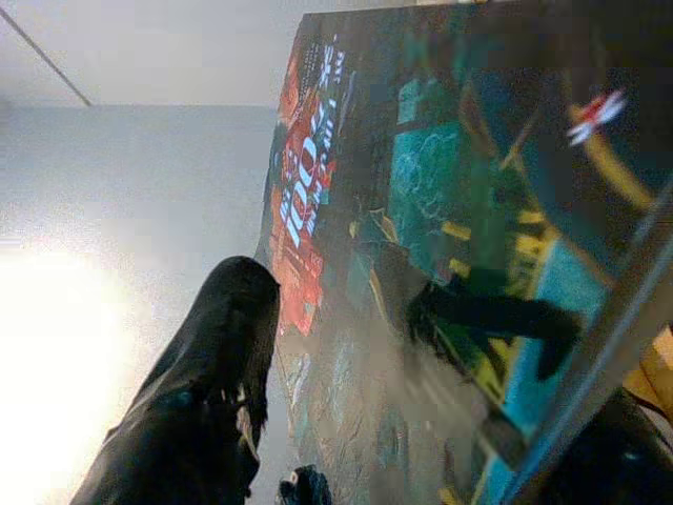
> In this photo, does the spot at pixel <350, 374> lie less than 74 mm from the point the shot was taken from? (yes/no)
no
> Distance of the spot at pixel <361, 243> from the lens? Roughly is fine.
122 mm
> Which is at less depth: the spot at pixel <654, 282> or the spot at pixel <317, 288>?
the spot at pixel <654, 282>
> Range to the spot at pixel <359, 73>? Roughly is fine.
127 mm
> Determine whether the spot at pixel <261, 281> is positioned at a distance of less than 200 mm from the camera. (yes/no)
yes
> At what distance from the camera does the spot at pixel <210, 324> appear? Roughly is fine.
73 mm
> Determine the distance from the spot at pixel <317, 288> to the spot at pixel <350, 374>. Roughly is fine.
43 mm
